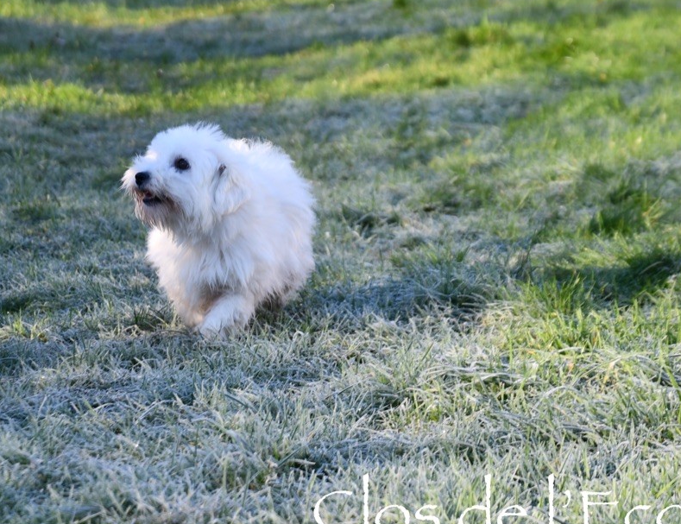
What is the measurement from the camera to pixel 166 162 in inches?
155

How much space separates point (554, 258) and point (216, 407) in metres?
2.17

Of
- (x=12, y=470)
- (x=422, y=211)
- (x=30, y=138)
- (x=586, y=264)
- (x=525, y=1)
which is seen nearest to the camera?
(x=12, y=470)

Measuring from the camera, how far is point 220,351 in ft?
12.8

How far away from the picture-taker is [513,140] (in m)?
7.03

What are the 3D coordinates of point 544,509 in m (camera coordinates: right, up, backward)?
(0.58, -0.71, -2.73)

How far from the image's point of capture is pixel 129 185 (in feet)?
12.7

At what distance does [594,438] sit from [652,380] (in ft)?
1.67

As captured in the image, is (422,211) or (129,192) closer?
(129,192)

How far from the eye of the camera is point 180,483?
2.85m

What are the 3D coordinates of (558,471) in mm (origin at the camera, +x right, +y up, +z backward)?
(671, -647, -2942)

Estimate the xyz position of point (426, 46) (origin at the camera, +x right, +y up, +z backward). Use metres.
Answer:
(0.92, 2.29, -10.03)

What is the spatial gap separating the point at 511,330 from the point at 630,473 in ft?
3.82

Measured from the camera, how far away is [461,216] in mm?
5763

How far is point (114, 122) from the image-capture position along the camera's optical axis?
794 centimetres

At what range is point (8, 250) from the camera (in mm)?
5266

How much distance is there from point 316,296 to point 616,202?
2.13 metres

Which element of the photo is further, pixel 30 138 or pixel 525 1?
pixel 525 1

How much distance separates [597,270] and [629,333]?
2.62 feet

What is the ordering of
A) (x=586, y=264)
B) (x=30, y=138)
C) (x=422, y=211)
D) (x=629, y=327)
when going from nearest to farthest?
1. (x=629, y=327)
2. (x=586, y=264)
3. (x=422, y=211)
4. (x=30, y=138)

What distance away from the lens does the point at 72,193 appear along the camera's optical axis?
20.6 feet

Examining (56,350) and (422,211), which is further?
(422,211)

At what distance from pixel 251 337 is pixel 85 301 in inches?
39.1
